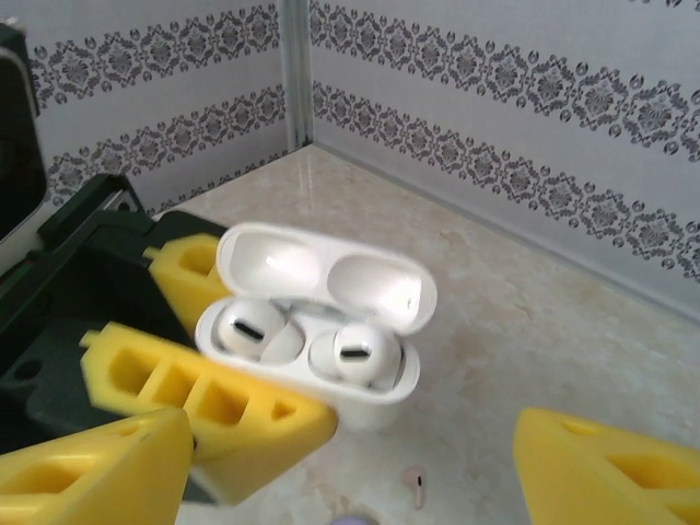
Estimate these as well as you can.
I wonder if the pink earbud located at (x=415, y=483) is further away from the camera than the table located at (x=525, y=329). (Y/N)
N

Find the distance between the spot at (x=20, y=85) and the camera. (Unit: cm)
10.0cm

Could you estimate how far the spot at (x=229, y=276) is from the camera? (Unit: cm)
11.7cm

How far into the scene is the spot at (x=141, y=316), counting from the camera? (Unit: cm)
14.2cm

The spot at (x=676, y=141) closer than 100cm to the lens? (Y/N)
Y

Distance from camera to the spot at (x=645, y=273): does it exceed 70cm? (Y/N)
N

